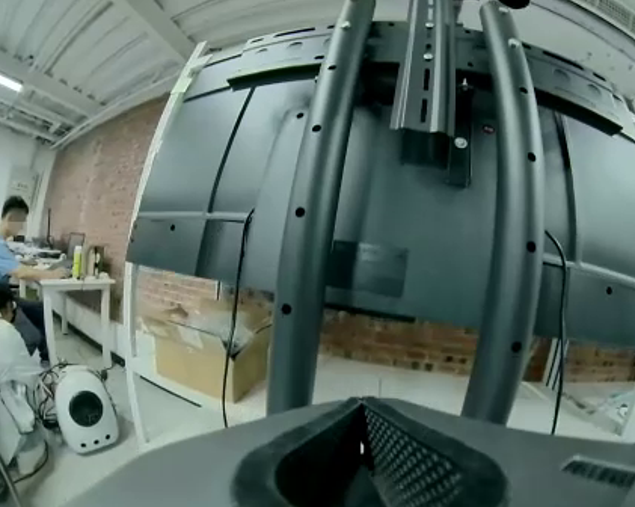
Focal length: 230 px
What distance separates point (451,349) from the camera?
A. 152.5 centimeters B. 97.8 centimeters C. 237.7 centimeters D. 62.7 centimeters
B. 97.8 centimeters
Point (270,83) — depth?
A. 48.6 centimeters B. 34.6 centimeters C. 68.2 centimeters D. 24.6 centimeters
B. 34.6 centimeters
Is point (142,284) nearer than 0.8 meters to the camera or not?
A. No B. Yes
A. No
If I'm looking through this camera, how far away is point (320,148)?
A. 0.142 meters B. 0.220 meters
B. 0.220 meters
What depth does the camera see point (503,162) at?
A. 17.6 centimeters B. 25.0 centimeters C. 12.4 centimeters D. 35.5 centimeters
A. 17.6 centimeters
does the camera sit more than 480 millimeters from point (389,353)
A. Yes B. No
A. Yes
